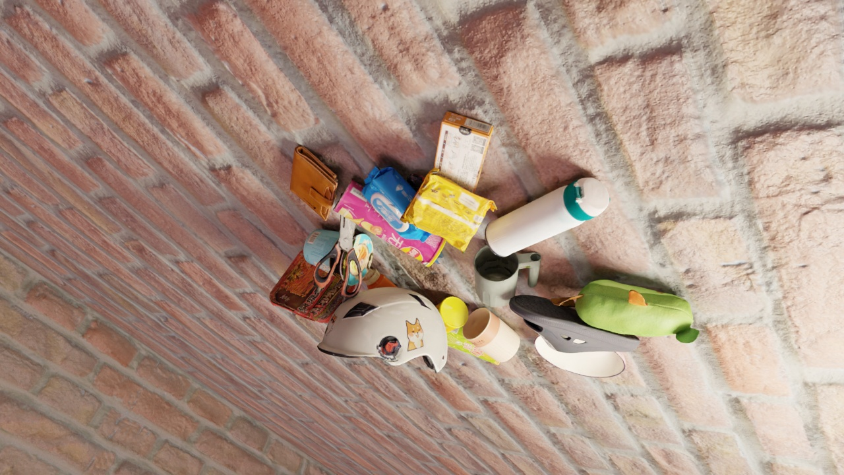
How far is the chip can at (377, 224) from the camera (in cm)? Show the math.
Edge pixels: (342, 194), (438, 256)
Physical size across the line of sight ≈ 21.6 cm
Apparent size = √((438 − 342)² + (256 − 194)²) = 114 px
Focal length ≈ 610 px
Depth = focal length × physical size ÷ apparent size = 610 × 21.6 ÷ 114 = 115.6 cm
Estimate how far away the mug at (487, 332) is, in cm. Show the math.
Edge pixels: (468, 316), (515, 354)
Physical size across the line of sight ≈ 13.5 cm
Apparent size = √((515 − 468)² + (354 − 316)²) = 60 px
Depth = focal length × physical size ÷ apparent size = 610 × 13.5 ÷ 60 = 137.2 cm
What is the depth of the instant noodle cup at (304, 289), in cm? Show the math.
Edge pixels: (282, 274), (336, 308)
Physical size across the line of sight ≈ 14.2 cm
Apparent size = √((336 − 282)² + (308 − 274)²) = 64 px
Depth = focal length × physical size ÷ apparent size = 610 × 14.2 ÷ 64 = 135.3 cm
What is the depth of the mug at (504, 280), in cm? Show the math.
Edge pixels: (474, 275), (538, 275)
Physical size across the line of sight ≈ 12.1 cm
Apparent size = 538 − 474 = 64 px
Depth = focal length × physical size ÷ apparent size = 610 × 12.1 ÷ 64 = 115.3 cm
